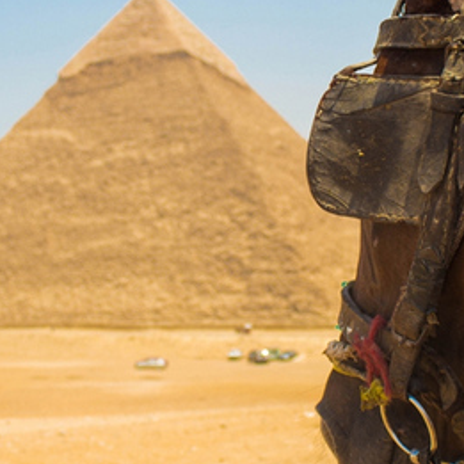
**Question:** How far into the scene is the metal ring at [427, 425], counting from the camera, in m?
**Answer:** 1.642 m

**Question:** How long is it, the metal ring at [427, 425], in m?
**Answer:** 0.077 m

